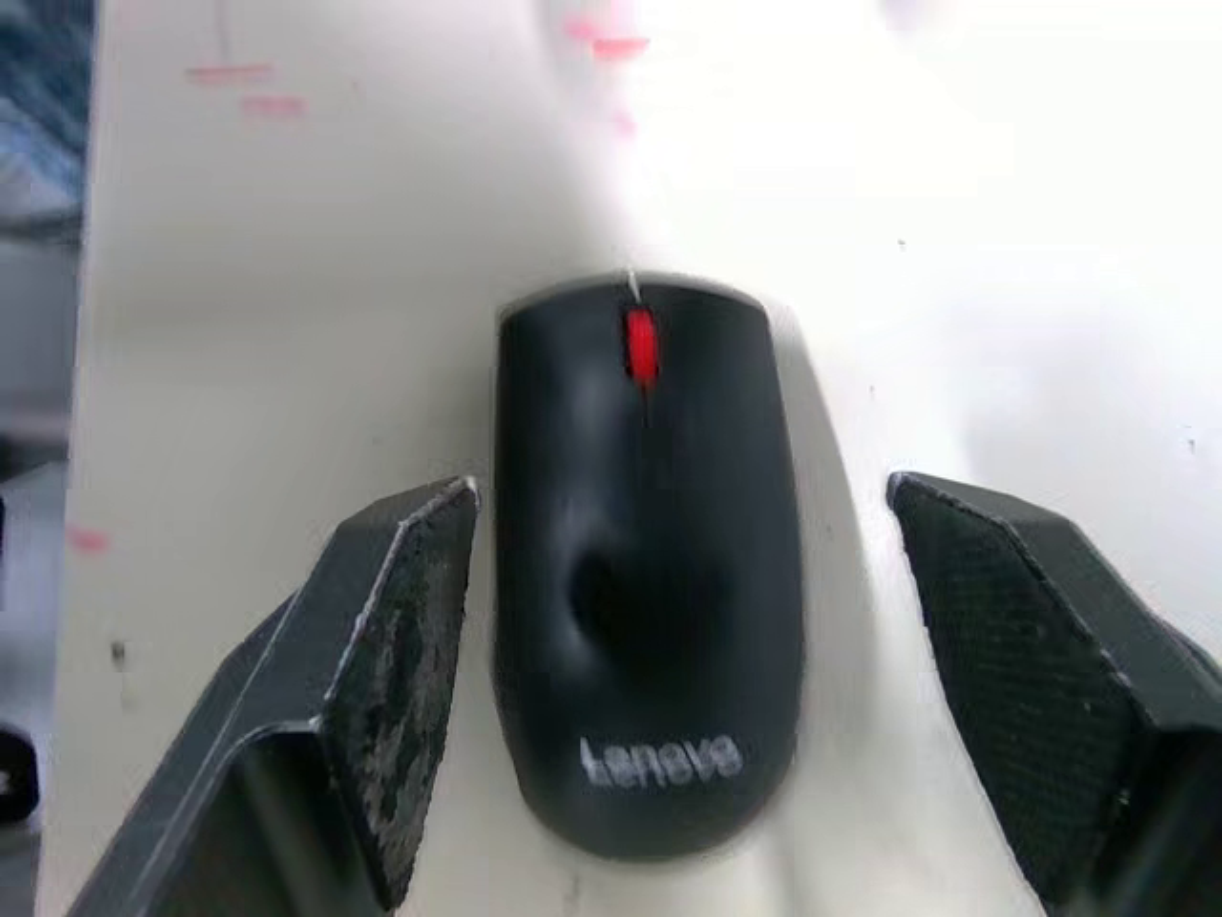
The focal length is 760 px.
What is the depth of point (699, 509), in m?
0.137
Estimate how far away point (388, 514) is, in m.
0.079
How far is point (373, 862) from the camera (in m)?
0.063
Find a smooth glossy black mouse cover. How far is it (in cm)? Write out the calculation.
Location: (642, 575)
Opposite edges: (648, 279), (648, 860)
Apparent span = 860 - 279 = 581 px
Real span ≈ 10.5 cm
Depth = focal length · real span / apparent span = 760 · 10.5 / 581 = 13.7 cm
